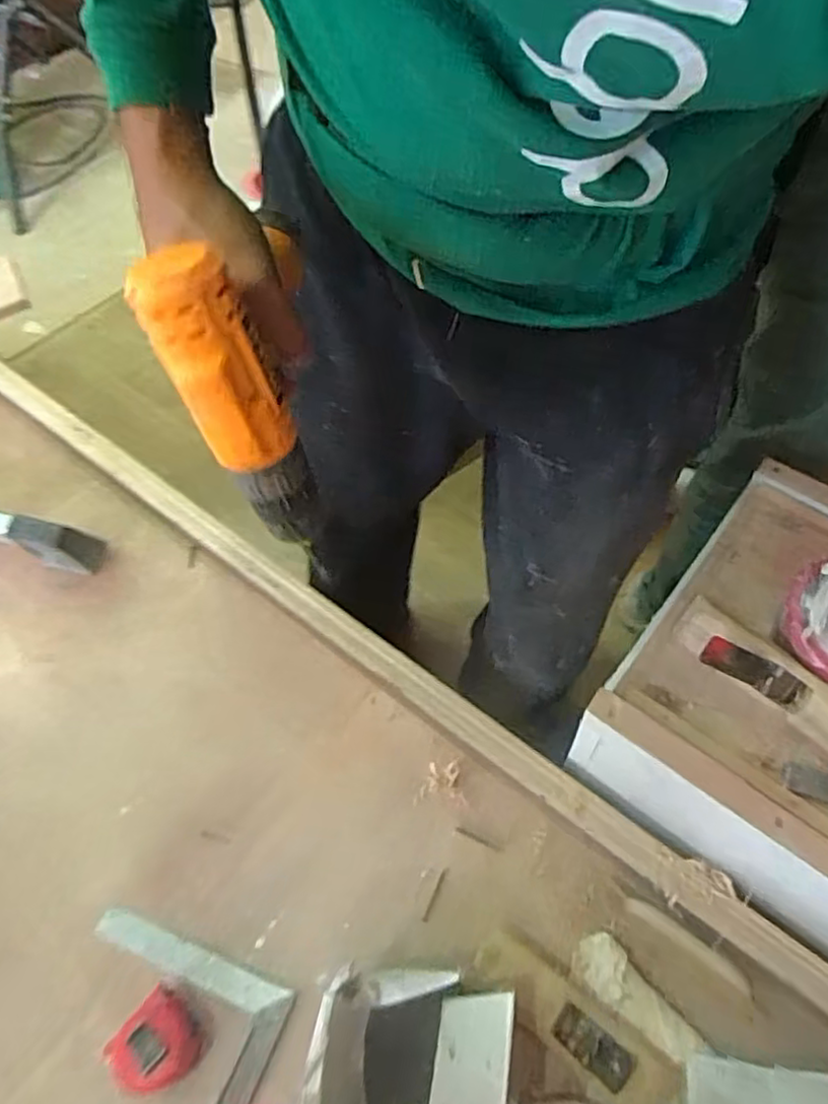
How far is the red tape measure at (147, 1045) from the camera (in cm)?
57.8
